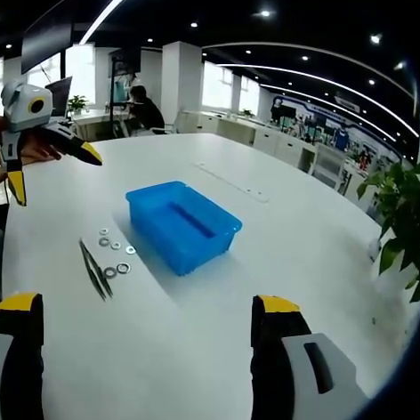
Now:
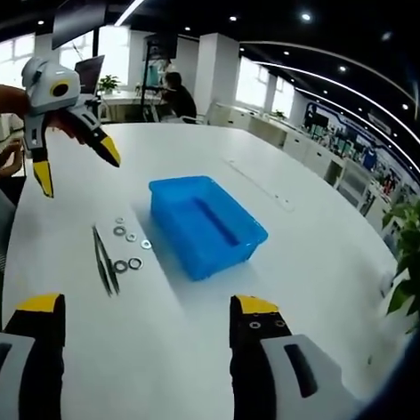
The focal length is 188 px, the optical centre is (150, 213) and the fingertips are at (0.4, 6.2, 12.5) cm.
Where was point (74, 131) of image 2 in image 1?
[51, 147]
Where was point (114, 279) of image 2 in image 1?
[106, 284]
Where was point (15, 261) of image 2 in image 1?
[10, 281]
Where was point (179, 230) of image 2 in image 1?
[159, 232]
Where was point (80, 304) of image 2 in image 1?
[77, 311]
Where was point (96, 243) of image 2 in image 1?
[85, 255]
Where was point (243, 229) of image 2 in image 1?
[218, 223]
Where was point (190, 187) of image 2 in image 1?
[165, 193]
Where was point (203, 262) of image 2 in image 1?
[185, 258]
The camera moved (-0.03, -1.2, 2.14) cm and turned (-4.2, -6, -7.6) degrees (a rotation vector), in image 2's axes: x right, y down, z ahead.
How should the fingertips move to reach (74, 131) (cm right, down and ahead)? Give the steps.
Match in image 1: (51, 147)
Lens distortion: too large to triangulate
Estimated depth ≈ 25.3 cm
Right of the camera ≈ -11.7 cm
Down from the camera ≈ -12.6 cm
Offset = (right, down, depth) - fingertips = (-11.7, -12.6, 25.3) - (0.4, 6.2, 12.5) = (-12.1, -18.8, 12.8) cm
If I closed now, would that point be between the fingertips? no
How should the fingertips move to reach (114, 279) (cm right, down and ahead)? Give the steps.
Match in image 1: (106, 284)
Lens distortion: too large to triangulate
Estimated depth ≈ 21.9 cm
Right of the camera ≈ -4.4 cm
Down from the camera ≈ 8.1 cm
Offset = (right, down, depth) - fingertips = (-4.4, 8.1, 21.9) - (0.4, 6.2, 12.5) = (-4.8, 1.9, 9.4) cm
If I closed now, would that point be between the fingertips? no
